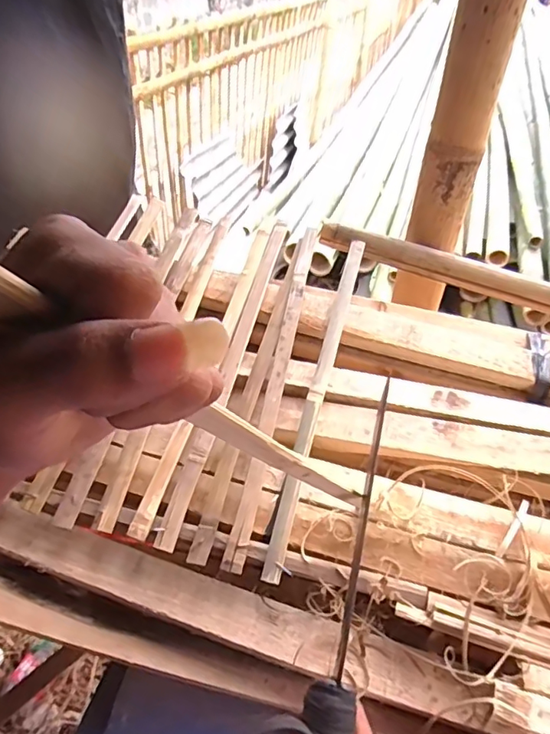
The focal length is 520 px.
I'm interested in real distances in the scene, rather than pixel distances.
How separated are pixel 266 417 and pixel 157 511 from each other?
160mm

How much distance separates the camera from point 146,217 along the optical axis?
81.0 centimetres

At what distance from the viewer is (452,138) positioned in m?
0.73

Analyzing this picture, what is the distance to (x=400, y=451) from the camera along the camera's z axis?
0.61 meters

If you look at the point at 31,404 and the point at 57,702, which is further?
the point at 57,702

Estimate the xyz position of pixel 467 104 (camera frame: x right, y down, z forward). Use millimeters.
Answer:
(259, -352, 703)

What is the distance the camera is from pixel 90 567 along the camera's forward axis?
54.1 cm

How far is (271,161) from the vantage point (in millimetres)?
2418

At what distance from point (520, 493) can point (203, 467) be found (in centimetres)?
35.1

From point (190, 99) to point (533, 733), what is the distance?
1786 millimetres

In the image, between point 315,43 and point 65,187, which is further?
point 315,43

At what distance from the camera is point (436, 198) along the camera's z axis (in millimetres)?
780

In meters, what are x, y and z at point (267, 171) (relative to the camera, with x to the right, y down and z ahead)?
(-0.034, -0.907, 2.426)

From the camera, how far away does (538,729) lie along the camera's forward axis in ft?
1.36

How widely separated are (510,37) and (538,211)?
1185 mm

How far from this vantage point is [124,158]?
1017mm

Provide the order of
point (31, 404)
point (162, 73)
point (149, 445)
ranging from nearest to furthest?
point (31, 404) → point (149, 445) → point (162, 73)

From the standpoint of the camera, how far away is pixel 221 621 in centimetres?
51.4

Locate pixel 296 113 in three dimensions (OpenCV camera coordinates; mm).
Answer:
(105, -1215, 2511)

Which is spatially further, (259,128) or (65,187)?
(259,128)

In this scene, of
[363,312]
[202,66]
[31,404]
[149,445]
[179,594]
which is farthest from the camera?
[202,66]

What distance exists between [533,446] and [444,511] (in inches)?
5.29

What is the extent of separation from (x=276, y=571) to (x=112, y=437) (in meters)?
0.24
